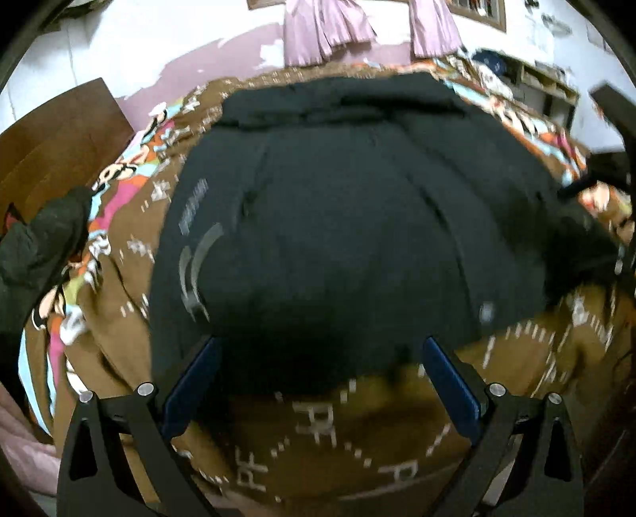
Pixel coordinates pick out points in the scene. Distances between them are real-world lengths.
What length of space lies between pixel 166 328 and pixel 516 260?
0.834ft

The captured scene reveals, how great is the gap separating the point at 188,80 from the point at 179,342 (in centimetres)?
141.6

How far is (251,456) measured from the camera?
11.8 centimetres

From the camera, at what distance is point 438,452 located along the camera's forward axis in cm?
10.1

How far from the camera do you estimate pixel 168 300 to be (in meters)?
0.130

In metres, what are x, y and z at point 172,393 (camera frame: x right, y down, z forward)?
(-0.049, 0.044, 0.061)

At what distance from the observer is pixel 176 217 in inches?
6.29

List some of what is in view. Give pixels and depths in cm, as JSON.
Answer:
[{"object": "big black jacket", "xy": [349, 222], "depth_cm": 14.4}, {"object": "bed", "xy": [341, 445], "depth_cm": 11.6}]

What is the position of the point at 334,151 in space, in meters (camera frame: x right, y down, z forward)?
(0.014, -0.090, 0.191)

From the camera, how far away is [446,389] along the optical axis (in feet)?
0.249

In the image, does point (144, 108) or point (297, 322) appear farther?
point (144, 108)

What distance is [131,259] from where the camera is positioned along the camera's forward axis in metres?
0.182

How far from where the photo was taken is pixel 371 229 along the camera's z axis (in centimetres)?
14.3

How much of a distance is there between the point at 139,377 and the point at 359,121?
1.258ft

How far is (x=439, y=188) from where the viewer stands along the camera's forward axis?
17.5 centimetres

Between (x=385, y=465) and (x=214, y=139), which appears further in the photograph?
(x=214, y=139)

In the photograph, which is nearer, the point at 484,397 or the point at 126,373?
the point at 484,397

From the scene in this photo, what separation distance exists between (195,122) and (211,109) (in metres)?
0.103
